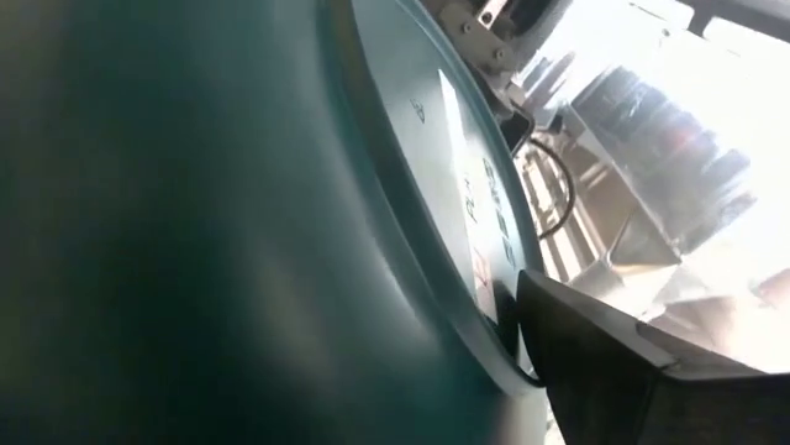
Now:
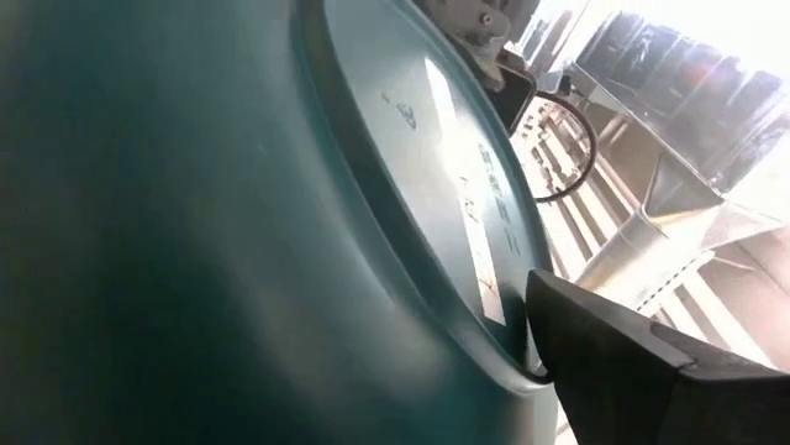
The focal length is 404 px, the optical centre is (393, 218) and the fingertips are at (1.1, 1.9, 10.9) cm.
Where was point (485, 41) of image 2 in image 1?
[497, 73]
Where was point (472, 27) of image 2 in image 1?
[486, 60]
